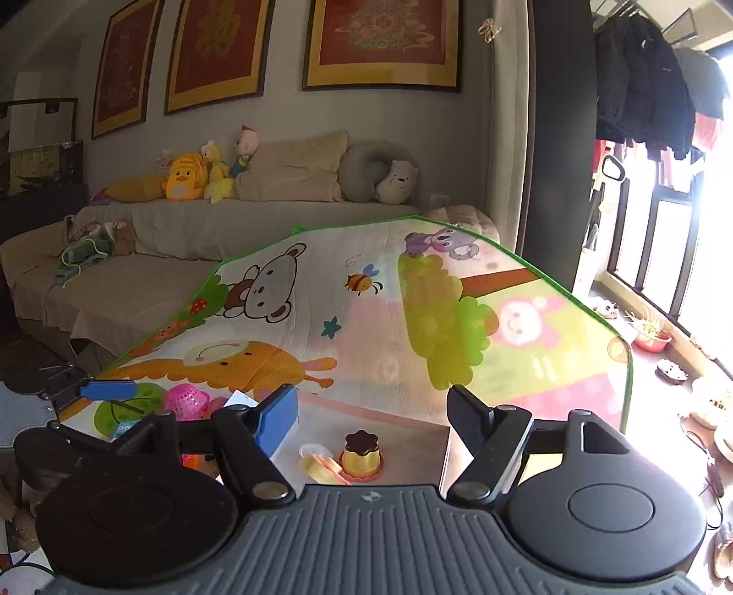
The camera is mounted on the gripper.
Operator: From the camera, how far is the point at (x=467, y=110)?
A: 2.96m B: 1.86m C: 1.16m D: 0.73m
Robot: C
Operator: What is the depth value of the point at (x=159, y=114)?
A: 1.45m B: 2.43m
Robot: A
Operator: Depth check: which is nearer the camera, the point at (x=219, y=301) or the point at (x=449, y=192)?
A: the point at (x=219, y=301) B: the point at (x=449, y=192)
Robot: A
